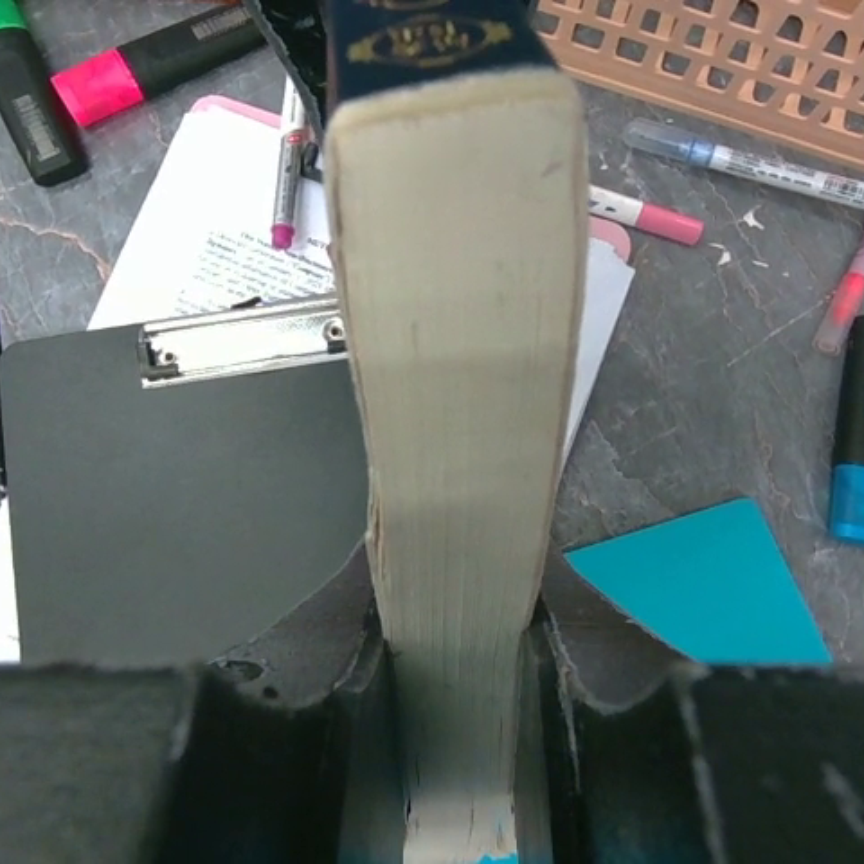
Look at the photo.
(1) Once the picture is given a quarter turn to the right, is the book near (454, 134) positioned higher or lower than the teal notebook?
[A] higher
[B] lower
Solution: A
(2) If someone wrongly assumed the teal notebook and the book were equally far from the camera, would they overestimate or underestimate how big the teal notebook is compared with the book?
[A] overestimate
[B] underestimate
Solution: B
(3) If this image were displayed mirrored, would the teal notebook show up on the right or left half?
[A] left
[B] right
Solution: A
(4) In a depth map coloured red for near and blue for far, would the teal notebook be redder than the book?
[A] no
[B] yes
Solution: A
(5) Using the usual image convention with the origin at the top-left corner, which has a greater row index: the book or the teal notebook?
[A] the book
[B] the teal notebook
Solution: B
